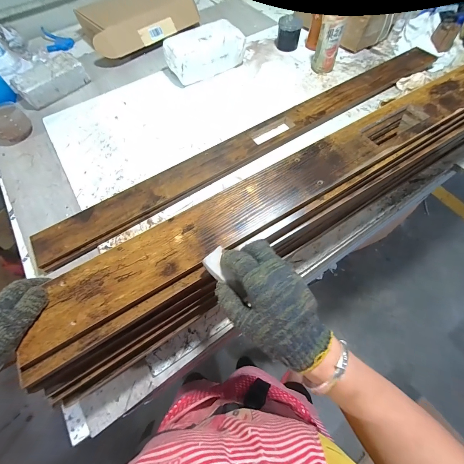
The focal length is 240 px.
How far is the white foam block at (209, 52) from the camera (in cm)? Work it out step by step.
Edges: (167, 65), (245, 37)
Real size: about 27.1 cm
Apparent size = sqrt((245 - 167)^2 + (65 - 37)^2) = 83 px
Depth = focal length * real size / apparent size = 240 * 27.1 / 83 = 78.4 cm
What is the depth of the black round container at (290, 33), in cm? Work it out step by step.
Edges: (292, 13), (286, 52)
Real size: about 13.7 cm
Apparent size = sqrt((292 - 286)^2 + (52 - 13)^2) = 39 px
Depth = focal length * real size / apparent size = 240 * 13.7 / 39 = 84.3 cm
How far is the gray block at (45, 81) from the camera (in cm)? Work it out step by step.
Edges: (19, 95), (80, 62)
Real size: about 22.7 cm
Apparent size = sqrt((80 - 19)^2 + (95 - 62)^2) = 69 px
Depth = focal length * real size / apparent size = 240 * 22.7 / 69 = 79.0 cm
